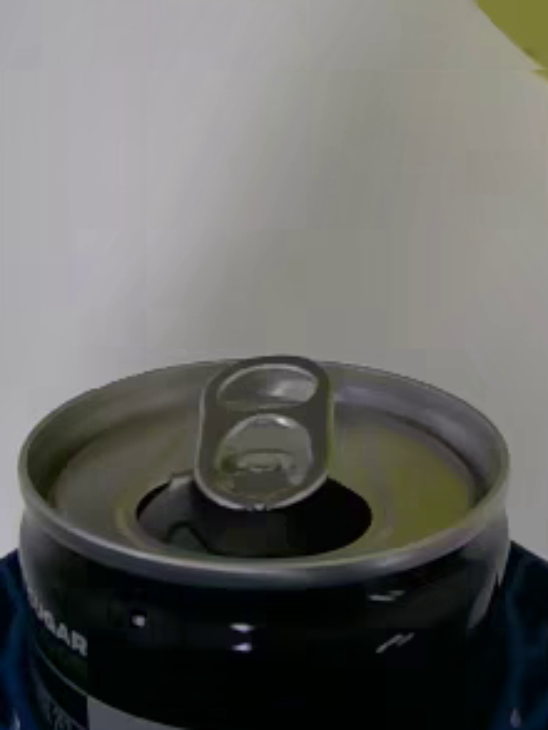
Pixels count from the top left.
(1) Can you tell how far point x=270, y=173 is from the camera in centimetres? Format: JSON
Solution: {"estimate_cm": 26.8}
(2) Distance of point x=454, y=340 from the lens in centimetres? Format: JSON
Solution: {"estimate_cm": 26.8}
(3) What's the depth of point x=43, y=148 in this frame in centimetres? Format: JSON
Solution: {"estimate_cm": 26.3}
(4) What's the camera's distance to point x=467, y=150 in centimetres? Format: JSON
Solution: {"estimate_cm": 27.5}
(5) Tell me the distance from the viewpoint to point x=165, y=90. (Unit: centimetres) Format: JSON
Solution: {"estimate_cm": 26.8}
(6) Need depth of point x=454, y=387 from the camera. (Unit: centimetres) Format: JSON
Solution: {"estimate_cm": 26.7}
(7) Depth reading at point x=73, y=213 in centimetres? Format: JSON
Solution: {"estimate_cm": 26.2}
